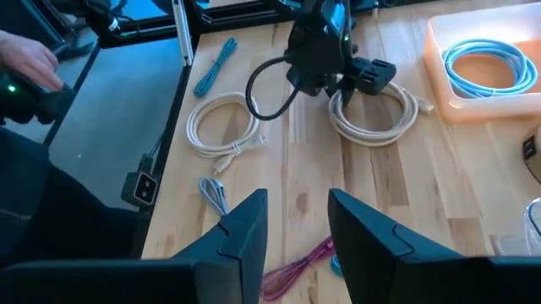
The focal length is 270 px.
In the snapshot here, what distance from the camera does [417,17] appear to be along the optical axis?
1.871ft

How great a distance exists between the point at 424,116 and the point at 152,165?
47.9cm

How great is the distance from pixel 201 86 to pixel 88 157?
158.3 centimetres

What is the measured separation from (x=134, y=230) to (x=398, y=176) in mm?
430

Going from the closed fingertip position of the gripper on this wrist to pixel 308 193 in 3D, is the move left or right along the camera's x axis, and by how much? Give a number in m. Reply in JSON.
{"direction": "right", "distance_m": 0.041}

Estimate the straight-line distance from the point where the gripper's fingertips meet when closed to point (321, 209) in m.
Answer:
0.311

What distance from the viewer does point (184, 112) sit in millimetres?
558

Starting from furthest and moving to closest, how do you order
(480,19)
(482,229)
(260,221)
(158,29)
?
(158,29)
(480,19)
(482,229)
(260,221)

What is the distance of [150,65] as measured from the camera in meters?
2.085

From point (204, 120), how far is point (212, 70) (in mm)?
124

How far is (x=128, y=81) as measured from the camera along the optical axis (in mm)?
2043

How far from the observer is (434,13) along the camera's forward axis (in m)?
0.566

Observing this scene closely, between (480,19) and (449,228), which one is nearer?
(449,228)

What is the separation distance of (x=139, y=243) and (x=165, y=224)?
1.95 inches

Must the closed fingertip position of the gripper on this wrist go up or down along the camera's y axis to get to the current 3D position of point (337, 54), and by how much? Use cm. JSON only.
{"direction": "up", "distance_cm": 13.5}

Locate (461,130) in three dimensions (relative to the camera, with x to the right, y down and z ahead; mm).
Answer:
(294, -34, 427)

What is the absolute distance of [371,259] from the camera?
68 mm

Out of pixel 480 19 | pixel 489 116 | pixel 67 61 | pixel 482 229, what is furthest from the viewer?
pixel 67 61

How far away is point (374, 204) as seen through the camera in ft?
1.300

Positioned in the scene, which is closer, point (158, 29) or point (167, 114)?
point (167, 114)

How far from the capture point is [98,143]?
5.852ft

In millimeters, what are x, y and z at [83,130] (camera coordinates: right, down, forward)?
(-1334, -151, 1876)

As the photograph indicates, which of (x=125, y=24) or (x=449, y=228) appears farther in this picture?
(x=125, y=24)

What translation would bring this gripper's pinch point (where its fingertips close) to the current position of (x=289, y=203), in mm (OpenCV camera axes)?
(11, 61, 312)

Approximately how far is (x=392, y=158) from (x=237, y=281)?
0.417m

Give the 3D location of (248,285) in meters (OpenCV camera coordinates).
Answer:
(-0.007, 0.033, 0.067)

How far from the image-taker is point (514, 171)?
15.07 inches
